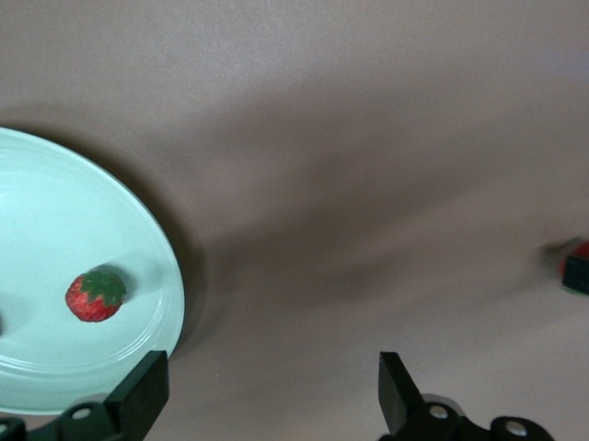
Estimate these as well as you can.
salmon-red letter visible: No
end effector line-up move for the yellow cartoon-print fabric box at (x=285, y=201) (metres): Not in the image
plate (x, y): (x=56, y=231)
